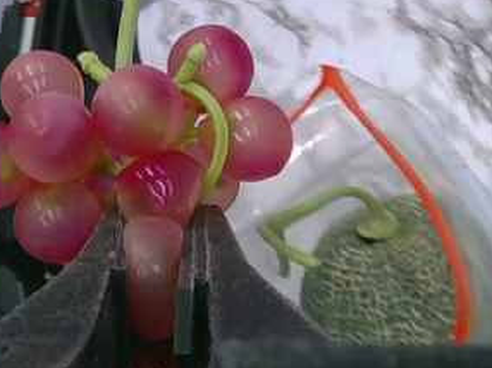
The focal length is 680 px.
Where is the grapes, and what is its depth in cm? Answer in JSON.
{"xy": [128, 147], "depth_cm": 13.5}
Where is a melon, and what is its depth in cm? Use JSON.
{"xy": [384, 272], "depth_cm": 32.1}
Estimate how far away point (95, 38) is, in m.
0.305
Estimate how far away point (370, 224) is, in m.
0.340
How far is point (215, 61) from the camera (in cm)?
14.3
